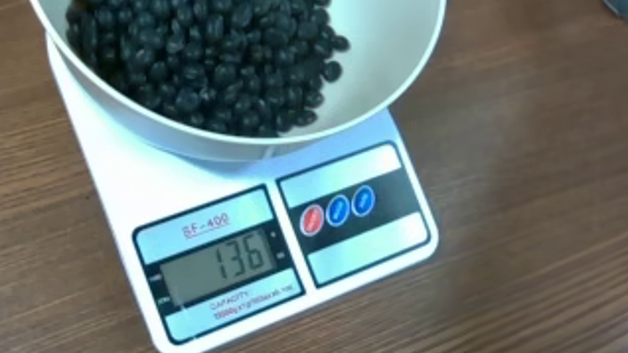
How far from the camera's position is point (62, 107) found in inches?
12.08

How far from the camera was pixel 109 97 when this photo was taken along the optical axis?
8.32 inches

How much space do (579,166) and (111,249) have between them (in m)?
0.271

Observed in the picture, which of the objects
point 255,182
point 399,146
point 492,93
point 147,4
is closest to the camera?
point 147,4

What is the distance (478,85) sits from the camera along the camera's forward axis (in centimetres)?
39.2

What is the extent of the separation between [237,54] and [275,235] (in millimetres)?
85

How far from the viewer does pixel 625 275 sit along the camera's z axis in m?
0.382

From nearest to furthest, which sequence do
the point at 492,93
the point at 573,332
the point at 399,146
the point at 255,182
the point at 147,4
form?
the point at 147,4 → the point at 255,182 → the point at 399,146 → the point at 573,332 → the point at 492,93

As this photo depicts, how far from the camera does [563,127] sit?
0.401m

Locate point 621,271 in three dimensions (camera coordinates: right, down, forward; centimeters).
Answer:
(17.0, 5.4, 38.2)

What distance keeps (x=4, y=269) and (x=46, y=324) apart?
3.2 cm

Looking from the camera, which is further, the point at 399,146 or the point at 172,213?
the point at 399,146

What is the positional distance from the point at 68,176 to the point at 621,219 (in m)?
0.310

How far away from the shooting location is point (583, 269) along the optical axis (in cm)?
37.4

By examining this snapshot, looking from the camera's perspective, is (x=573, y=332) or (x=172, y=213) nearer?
(x=172, y=213)

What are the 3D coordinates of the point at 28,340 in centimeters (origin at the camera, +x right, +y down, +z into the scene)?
(-12.7, 7.3, 26.8)

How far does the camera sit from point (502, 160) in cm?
38.0

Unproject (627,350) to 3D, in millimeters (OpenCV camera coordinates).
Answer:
(168, 95, 367)

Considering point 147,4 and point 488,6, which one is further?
point 488,6

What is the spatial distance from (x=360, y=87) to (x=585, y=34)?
0.212 m

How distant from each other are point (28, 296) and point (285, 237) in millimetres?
121

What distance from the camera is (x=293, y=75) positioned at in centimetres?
29.5

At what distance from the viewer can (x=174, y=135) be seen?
0.722 ft
